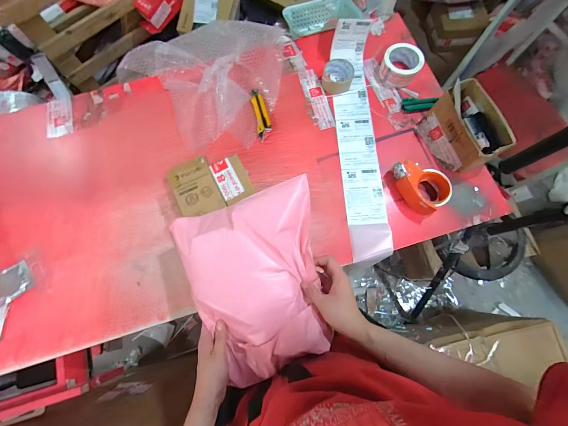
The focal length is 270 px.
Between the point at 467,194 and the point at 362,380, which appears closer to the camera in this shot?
the point at 362,380

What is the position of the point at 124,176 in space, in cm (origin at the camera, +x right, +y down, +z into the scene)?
(-42.8, -9.8, 72.6)

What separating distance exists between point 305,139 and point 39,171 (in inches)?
29.00

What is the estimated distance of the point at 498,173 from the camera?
77.7 centimetres

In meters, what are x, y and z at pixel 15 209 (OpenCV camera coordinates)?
(-0.695, -0.008, 0.697)

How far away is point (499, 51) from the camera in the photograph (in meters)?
1.516

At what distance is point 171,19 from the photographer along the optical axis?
1.295m

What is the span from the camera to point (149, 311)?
0.635m

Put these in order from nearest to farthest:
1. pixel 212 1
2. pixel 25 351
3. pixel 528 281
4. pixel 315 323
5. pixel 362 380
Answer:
pixel 362 380 < pixel 315 323 < pixel 25 351 < pixel 212 1 < pixel 528 281

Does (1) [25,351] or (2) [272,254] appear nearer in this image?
(2) [272,254]

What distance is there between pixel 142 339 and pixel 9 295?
3.054 ft

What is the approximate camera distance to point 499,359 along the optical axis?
3.300 ft

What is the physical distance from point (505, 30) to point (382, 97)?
1.377 metres

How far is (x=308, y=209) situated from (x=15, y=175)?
798 mm

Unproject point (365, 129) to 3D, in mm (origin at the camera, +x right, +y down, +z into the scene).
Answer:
(229, -234, 755)

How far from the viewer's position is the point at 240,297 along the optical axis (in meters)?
0.493

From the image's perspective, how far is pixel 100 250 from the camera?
671 mm

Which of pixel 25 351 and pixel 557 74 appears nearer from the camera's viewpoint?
pixel 25 351

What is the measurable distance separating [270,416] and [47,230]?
709 mm

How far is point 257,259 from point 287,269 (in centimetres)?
6.1

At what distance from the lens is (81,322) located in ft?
2.067

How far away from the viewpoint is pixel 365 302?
4.780 feet

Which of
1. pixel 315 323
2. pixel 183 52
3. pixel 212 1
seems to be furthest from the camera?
pixel 212 1
